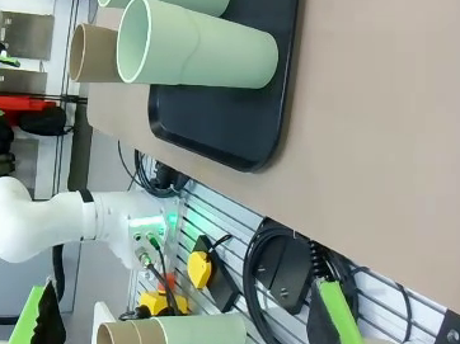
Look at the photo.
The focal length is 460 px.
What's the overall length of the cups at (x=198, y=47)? about 17.3 cm
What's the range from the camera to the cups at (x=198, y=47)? about 43.4 cm
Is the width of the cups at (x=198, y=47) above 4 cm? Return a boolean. true
